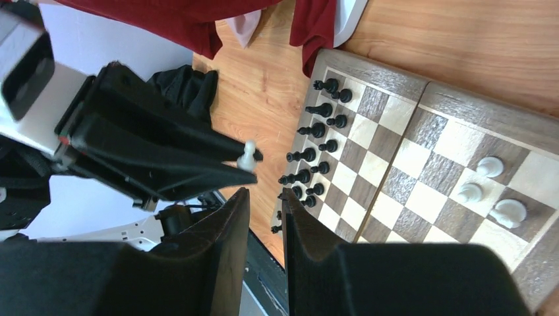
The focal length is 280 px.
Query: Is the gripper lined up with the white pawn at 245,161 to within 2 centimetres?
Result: no
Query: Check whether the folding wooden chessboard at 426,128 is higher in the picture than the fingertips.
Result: yes
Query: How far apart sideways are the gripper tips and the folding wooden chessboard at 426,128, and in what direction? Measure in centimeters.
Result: right: 14.0
